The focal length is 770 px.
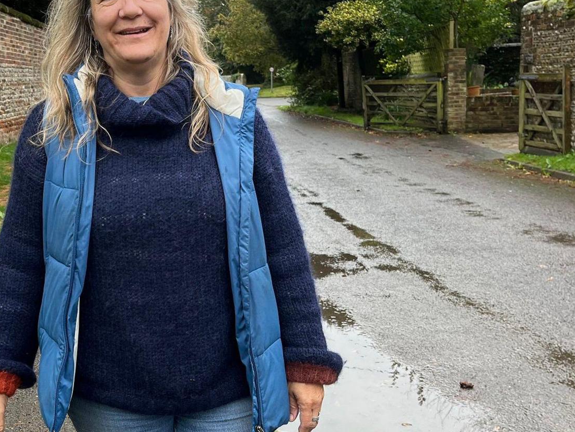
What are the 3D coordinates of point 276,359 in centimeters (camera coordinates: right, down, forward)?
(-3, 37, 198)

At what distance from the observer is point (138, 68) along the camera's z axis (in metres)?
2.01

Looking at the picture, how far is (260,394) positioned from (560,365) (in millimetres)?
3351

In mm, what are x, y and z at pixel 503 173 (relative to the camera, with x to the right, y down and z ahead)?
(3778, -754, 14139)

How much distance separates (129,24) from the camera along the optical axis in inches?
77.1

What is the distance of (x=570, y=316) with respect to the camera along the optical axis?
19.0 ft

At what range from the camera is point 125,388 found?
6.27 ft

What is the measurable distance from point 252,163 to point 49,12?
0.85m

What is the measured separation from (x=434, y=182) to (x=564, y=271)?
5.83m

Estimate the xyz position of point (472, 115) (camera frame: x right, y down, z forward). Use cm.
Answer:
(503, -275, 2172)

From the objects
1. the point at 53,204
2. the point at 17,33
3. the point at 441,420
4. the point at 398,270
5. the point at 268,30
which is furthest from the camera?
the point at 268,30

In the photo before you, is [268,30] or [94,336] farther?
[268,30]

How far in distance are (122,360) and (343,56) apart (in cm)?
3037

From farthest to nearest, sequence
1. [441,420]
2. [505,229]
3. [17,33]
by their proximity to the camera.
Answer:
[17,33], [505,229], [441,420]

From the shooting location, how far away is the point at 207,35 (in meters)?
2.32

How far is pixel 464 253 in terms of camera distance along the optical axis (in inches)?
304

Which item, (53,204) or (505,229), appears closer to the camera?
(53,204)

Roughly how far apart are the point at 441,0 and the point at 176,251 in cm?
2147

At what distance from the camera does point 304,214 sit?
32.1 feet

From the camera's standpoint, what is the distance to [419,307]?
234 inches

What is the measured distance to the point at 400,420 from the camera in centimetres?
399

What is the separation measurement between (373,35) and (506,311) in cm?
2174
